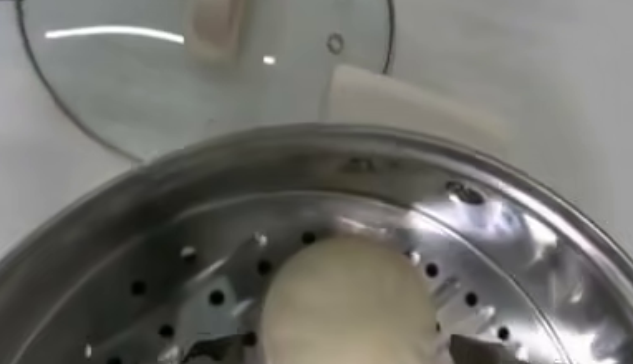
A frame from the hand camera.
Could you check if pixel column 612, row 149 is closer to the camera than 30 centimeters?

no

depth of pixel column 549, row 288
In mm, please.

Pixel column 549, row 288 sits about 245 millimeters away.

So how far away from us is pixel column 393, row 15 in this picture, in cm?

It's roughly 45.2 centimeters from the lens.

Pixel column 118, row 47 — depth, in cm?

Pixel column 118, row 47 sits about 40.6 centimeters away.

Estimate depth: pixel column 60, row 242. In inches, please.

The camera is 7.7 inches from pixel column 60, row 242.

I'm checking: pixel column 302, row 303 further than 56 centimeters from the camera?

no

